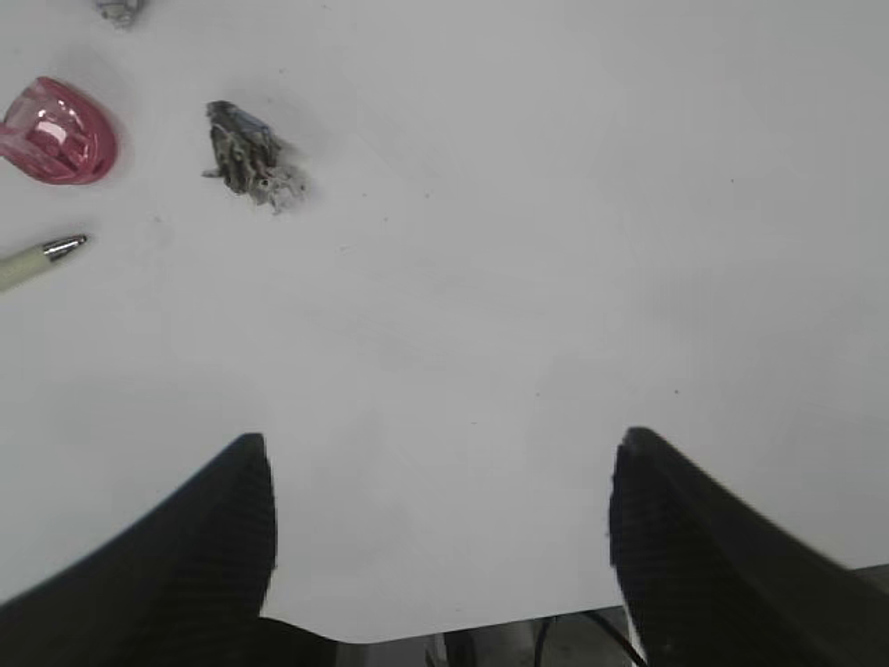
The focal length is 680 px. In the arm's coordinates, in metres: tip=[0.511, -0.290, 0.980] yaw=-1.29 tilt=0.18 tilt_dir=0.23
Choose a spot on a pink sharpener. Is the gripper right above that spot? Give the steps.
Pink sharpener: pixel (57, 135)
Spot straight below the gripper: (428, 259)
Offset right in the image: about -0.149 m
Offset up in the image: about 0.052 m
Image right, in the arm's axes = (cos(yaw), sin(yaw)) = (cos(-1.29), sin(-1.29)) = (0.277, -0.961)
Image up, in the arm's axes = (-sin(yaw), cos(yaw)) = (0.961, 0.277)
Move = offset right * image right + offset up * image up = -0.149 * (0.277, -0.961) + 0.052 * (0.961, 0.277) = (0.009, 0.158) m
Goal = tip + move = (0.511, -0.290) + (0.009, 0.158) = (0.520, -0.132) m
Distance to move = sqrt(0.009^2 + 0.158^2) = 0.158 m
Lined up (within 0.02 m)? 0.158 >= 0.02, so no
